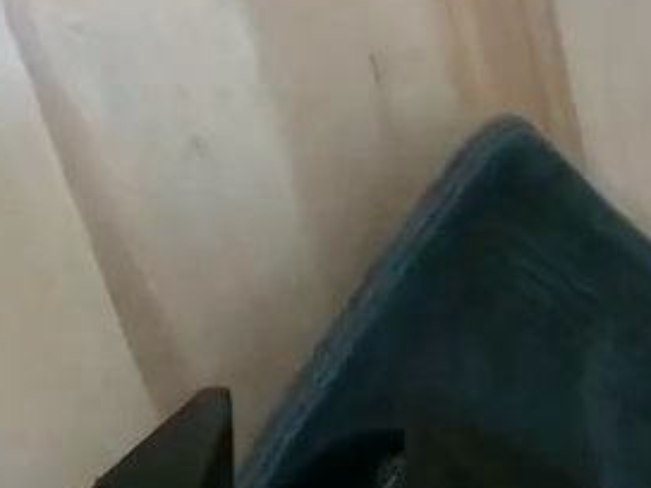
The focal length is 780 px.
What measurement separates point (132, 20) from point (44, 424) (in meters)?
0.076

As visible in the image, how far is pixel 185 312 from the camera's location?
14.6 cm

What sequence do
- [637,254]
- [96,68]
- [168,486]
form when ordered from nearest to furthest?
[168,486] → [96,68] → [637,254]

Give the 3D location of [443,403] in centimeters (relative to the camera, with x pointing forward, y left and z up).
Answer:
(16.8, -2.5, -3.4)

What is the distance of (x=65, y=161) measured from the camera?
0.449 ft

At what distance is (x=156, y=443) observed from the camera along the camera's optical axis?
84 millimetres

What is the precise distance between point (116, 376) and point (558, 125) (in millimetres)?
114

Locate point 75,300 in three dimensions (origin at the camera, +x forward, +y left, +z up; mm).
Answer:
(138, 46, -10)

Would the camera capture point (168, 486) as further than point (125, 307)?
No

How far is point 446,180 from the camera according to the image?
0.159 meters

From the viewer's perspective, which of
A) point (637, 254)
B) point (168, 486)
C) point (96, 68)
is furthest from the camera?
point (637, 254)

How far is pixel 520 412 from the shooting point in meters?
0.177

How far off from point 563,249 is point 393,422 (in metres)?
0.055

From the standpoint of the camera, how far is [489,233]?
0.170 meters

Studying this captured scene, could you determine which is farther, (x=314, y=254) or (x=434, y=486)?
(x=314, y=254)

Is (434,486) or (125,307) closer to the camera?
(434,486)

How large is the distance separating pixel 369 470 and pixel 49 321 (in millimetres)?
71

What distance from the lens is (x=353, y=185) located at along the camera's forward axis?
16.1 cm

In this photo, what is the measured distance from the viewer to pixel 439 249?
16.5cm

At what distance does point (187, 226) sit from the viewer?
0.480ft

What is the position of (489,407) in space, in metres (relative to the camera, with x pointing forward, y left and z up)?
(0.173, -0.036, -0.036)

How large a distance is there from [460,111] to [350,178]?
0.031 meters

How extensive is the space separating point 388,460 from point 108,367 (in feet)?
0.203
